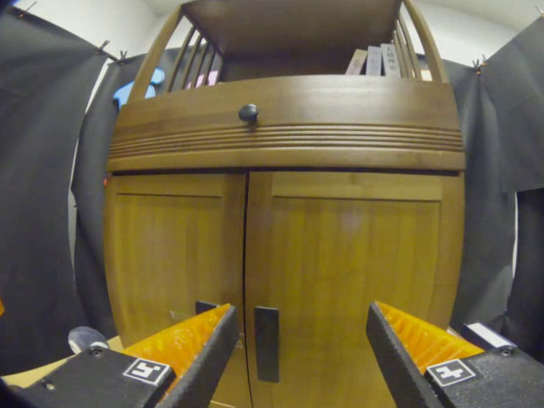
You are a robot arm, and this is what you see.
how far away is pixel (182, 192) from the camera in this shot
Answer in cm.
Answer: 37.9 cm
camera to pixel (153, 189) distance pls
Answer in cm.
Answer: 39.1 cm
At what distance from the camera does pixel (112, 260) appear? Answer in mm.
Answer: 404 mm
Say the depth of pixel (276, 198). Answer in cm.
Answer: 34.3 cm
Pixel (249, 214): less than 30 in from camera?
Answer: yes
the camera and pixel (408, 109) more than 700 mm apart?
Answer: no
